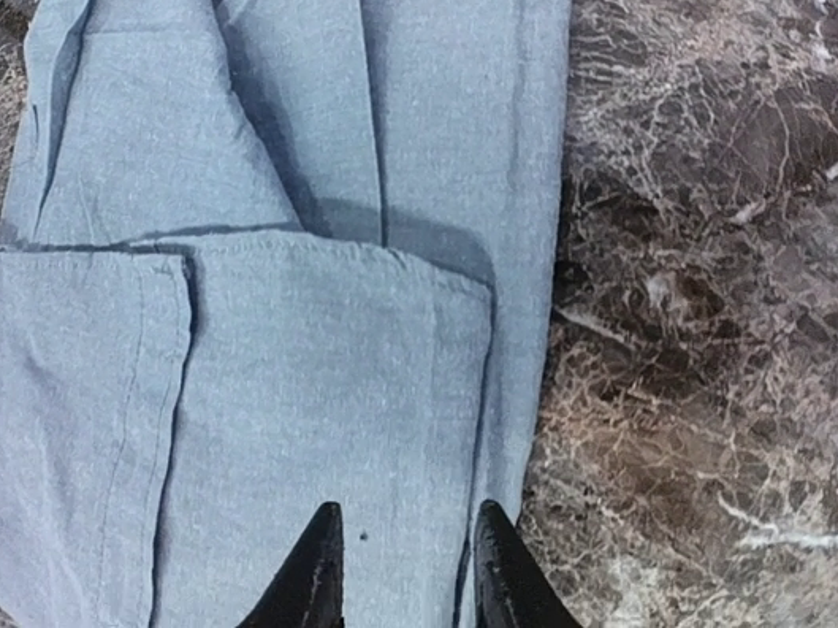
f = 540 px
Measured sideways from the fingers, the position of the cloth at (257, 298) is 49 millimetres left.
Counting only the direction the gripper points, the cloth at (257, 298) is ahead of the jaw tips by 83 millimetres.
